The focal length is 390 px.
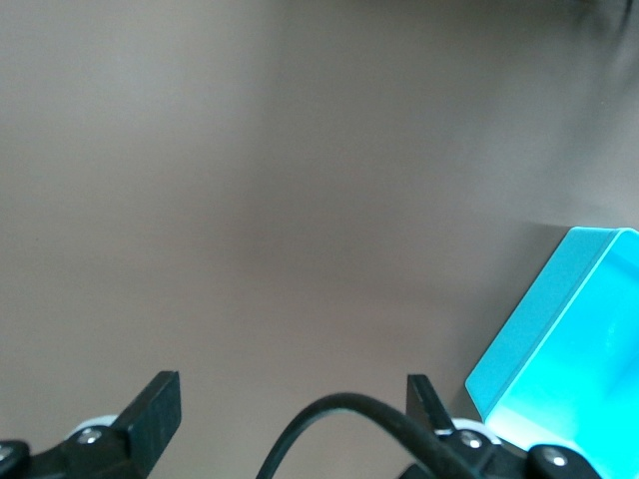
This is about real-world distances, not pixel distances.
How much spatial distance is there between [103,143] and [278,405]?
1.494 feet

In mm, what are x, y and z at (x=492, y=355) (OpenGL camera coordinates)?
(248, -167, -559)

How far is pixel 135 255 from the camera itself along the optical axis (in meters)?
0.548

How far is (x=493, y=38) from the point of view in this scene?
20.01 inches

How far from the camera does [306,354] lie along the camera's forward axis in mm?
579

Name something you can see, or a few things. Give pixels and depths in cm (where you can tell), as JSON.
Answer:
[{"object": "black cable", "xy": [343, 402]}, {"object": "box", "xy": [569, 329], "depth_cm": 58.2}]

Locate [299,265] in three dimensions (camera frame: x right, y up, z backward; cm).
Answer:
(-3.3, -3.6, -55.6)

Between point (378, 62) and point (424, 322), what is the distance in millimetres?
373

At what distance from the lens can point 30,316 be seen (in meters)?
0.560

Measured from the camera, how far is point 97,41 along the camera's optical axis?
1.644ft

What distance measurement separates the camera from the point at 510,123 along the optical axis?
1.730 ft

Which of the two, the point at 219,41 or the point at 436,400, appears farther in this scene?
the point at 219,41

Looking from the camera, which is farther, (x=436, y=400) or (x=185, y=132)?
(x=185, y=132)

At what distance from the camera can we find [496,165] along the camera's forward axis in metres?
0.537

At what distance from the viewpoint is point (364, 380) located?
58.8 centimetres

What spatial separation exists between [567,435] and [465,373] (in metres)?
0.202

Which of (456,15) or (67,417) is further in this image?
(67,417)

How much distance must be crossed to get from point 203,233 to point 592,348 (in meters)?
0.610
